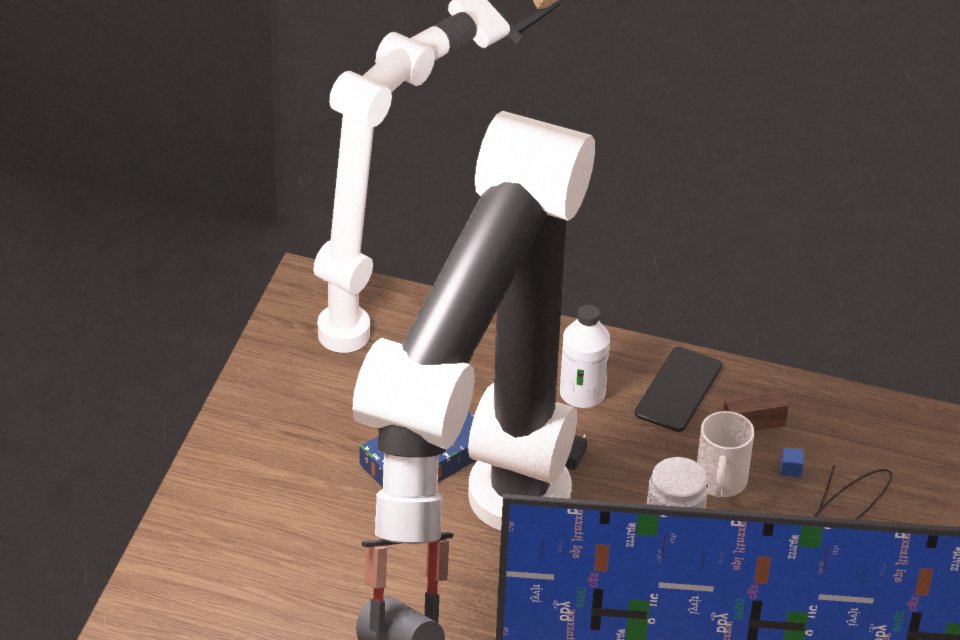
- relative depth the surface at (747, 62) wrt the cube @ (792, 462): 6.2 ft.
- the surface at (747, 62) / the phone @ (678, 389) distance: 6.2 ft.
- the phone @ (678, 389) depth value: 12.8 ft.
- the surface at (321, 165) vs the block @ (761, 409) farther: The surface at (321, 165).
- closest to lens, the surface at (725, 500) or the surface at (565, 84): The surface at (725, 500).
